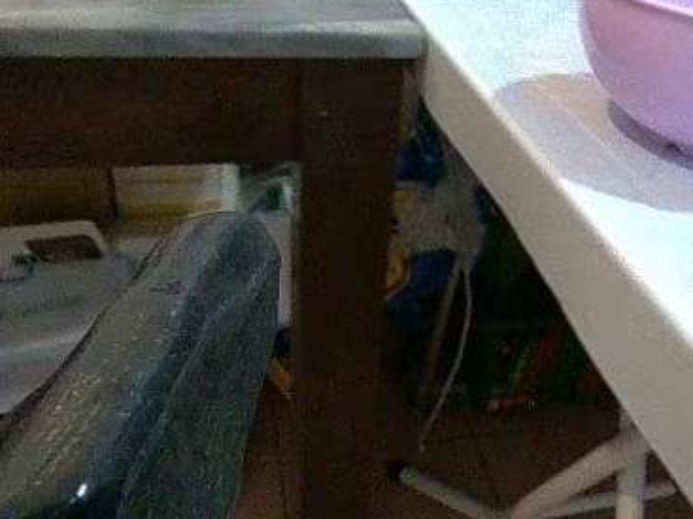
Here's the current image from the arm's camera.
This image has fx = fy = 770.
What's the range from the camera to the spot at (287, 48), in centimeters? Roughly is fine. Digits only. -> 41
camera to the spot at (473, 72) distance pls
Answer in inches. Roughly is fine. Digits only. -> 15
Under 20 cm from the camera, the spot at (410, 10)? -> No
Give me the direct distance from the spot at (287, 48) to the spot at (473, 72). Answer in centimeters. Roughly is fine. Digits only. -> 10
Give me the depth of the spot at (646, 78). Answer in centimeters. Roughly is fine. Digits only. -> 28
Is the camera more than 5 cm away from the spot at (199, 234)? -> Yes
